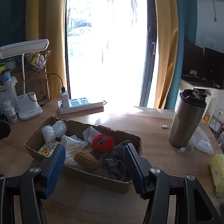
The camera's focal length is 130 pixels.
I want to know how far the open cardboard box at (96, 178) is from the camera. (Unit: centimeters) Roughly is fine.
21 cm.
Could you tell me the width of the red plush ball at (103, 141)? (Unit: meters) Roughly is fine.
0.05 m.
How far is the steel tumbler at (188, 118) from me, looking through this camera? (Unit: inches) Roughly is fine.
10 in.
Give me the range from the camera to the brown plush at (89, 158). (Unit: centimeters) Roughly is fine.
25 cm.
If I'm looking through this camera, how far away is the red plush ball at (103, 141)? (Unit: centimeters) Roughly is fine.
28 cm.
